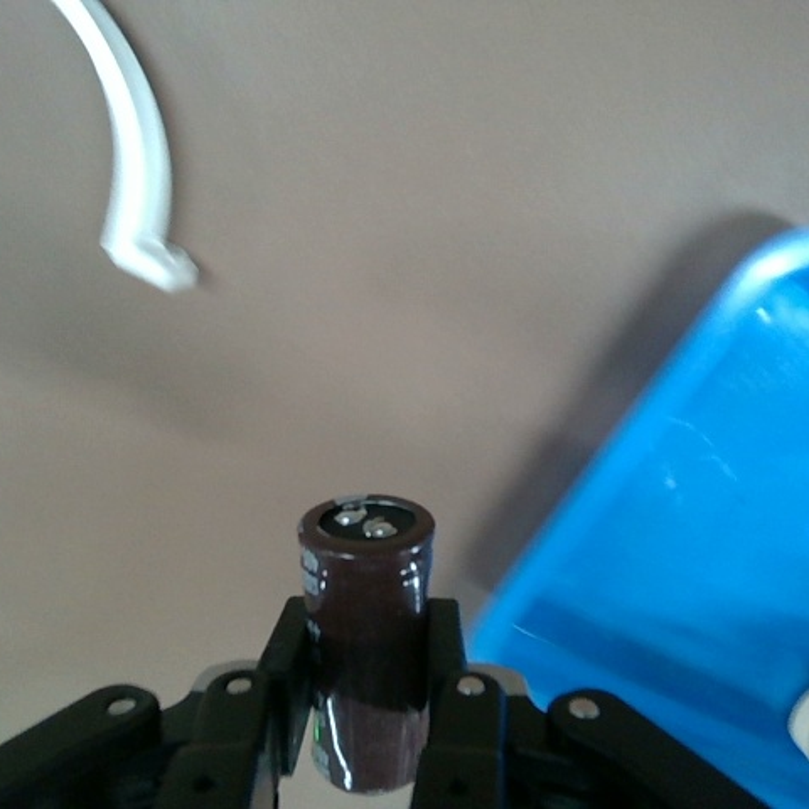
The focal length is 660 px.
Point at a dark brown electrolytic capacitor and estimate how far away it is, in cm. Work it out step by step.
Location: (368, 641)
Edge pixels: (312, 644), (427, 644)
Apparent span = 427 − 312 = 115 px
Actual span ≈ 2.5 cm
Distance = focal length × actual span ÷ apparent span = 660 × 2.5 ÷ 115 = 14.3 cm
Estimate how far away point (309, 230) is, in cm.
27.1
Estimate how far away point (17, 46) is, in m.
0.245
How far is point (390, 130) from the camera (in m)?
0.257
